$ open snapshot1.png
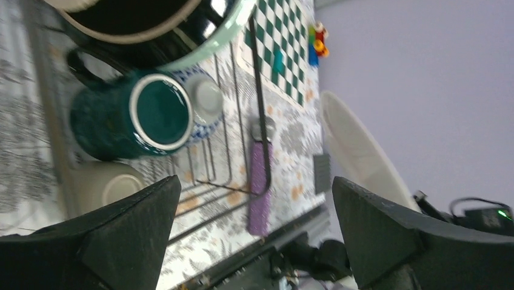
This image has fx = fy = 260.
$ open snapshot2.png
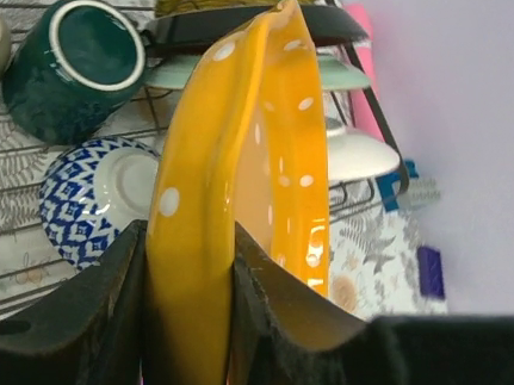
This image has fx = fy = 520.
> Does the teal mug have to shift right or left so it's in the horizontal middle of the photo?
right
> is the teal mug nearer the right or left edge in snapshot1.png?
left
